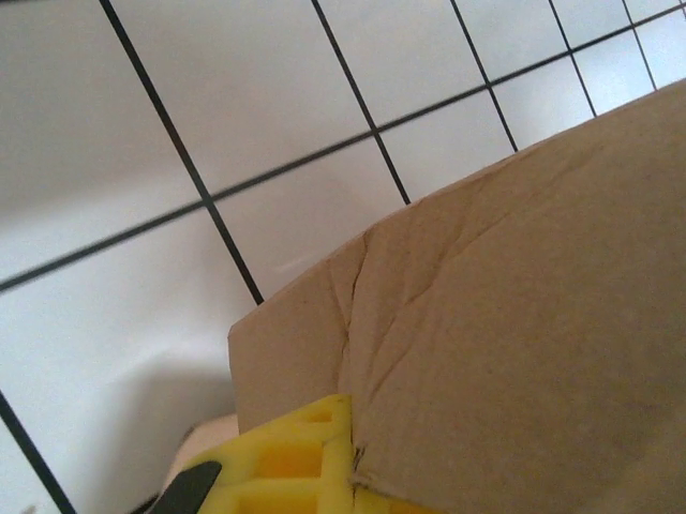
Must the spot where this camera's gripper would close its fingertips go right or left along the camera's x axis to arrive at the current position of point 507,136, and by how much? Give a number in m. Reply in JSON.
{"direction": "right", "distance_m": 0.109}

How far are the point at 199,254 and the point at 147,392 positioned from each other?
60mm

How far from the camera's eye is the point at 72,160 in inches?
6.56

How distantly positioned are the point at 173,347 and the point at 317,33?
17.3 centimetres

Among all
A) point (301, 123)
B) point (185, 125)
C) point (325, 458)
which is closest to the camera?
point (325, 458)

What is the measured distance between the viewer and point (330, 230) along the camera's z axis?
21.5cm

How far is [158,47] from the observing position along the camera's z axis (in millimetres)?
185

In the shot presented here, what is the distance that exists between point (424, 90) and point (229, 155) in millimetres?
127

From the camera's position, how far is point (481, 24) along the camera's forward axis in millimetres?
280

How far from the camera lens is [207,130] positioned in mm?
192

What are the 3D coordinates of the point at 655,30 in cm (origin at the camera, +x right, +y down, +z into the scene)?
(28.4, -20.7, 38.0)

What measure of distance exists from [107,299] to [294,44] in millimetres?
151

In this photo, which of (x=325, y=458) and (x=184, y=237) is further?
(x=184, y=237)

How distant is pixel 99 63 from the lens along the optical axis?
0.174 meters

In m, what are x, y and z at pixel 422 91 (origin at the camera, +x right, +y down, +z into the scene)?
(0.049, -0.100, 0.251)

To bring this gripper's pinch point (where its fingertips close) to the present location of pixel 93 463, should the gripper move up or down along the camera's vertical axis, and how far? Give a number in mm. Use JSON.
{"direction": "down", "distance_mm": 44}

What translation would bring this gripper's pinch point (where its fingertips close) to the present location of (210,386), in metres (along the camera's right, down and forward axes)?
(-0.058, 0.020, 0.088)

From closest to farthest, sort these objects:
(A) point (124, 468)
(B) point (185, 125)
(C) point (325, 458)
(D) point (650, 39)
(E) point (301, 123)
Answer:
(C) point (325, 458) → (A) point (124, 468) → (B) point (185, 125) → (E) point (301, 123) → (D) point (650, 39)

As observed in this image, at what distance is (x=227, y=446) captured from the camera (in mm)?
68

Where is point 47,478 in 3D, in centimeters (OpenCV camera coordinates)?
(-10.7, 8.0, 15.4)

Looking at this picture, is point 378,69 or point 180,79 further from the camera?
point 378,69

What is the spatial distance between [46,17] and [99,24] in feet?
0.059

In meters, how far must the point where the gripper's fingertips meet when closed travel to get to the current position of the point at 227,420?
0.105

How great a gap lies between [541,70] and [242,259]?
25.8cm

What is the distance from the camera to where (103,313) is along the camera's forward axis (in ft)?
0.546

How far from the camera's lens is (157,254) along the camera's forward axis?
177mm

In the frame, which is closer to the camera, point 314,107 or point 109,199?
point 109,199
